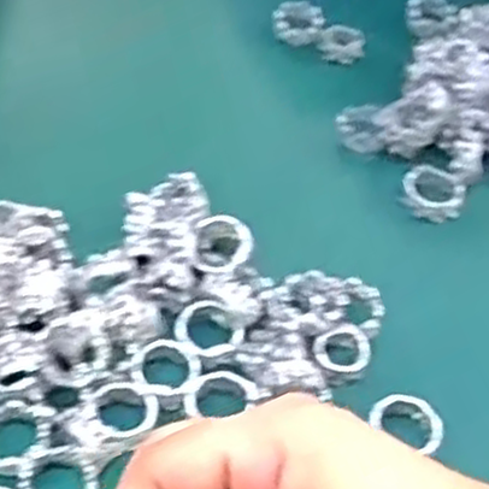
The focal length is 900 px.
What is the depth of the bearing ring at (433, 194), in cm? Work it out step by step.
Endpoints: (402, 193), (466, 193)
Physical size ≈ 3.2 cm
Size in pixels = 466 − 402 = 64 px
Depth = focal length × physical size ÷ size in pixels = 900 × 3.2 ÷ 64 = 45.0 cm
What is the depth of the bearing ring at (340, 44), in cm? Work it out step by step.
Endpoints: (315, 44), (365, 44)
Physical size ≈ 2.9 cm
Size in pixels = 365 − 315 = 50 px
Depth = focal length × physical size ÷ size in pixels = 900 × 2.9 ÷ 50 = 52.2 cm
